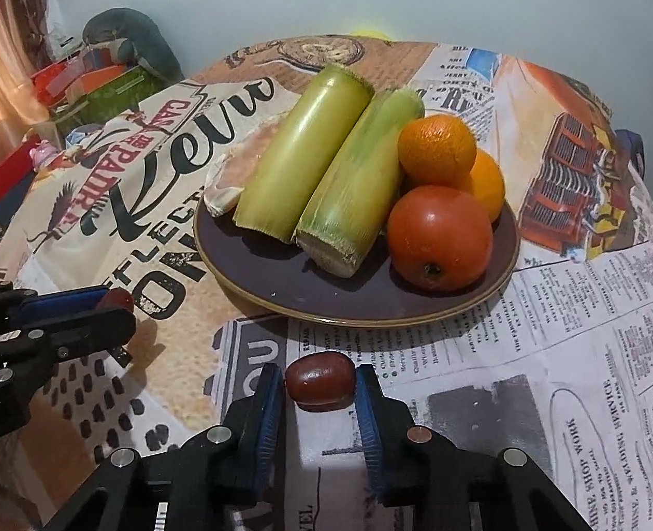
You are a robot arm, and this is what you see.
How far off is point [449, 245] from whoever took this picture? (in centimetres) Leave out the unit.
12
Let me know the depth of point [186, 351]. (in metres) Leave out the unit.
0.14
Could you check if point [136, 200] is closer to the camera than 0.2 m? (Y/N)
N
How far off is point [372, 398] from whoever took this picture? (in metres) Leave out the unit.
0.09
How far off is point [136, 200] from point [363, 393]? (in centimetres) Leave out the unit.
25
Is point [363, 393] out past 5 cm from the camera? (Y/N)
Y
